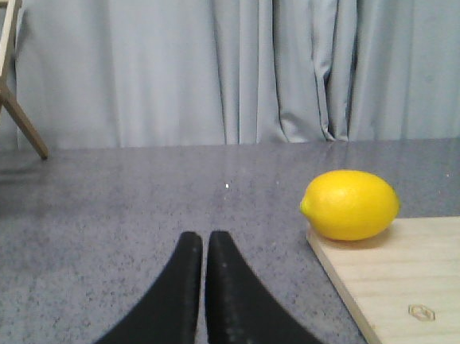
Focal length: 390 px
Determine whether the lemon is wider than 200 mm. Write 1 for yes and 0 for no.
0
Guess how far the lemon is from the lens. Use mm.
It's about 337 mm away.
